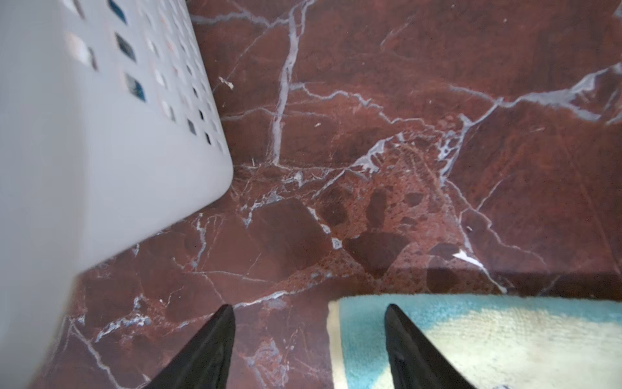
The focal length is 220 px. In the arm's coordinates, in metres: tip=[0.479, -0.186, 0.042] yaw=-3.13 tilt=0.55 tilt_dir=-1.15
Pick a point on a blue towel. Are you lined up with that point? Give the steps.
Blue towel: at (512, 342)
Where the gripper would land: (320, 291)
Offset right in the picture ~ 0.084 m
Offset up in the picture ~ -0.006 m
Picture right, in the arm's axes = (cos(yaw), sin(yaw)) = (cos(-3.13), sin(-3.13)) = (-1.000, -0.012)
Picture up, in the arm's axes = (-sin(yaw), cos(yaw)) = (0.012, -1.000)
Move = offset right * picture right + offset up * picture up = 0.084 * (-1.000, -0.012) + (-0.006) * (0.012, -1.000) = (-0.084, 0.005) m
New position = tip + move = (0.479, -0.186) + (-0.084, 0.005) = (0.395, -0.181) m
Length of the move = sqrt((-0.084)**2 + 0.005**2) = 0.084 m
Lined up (within 0.02 m)? 0.084 >= 0.02, so no
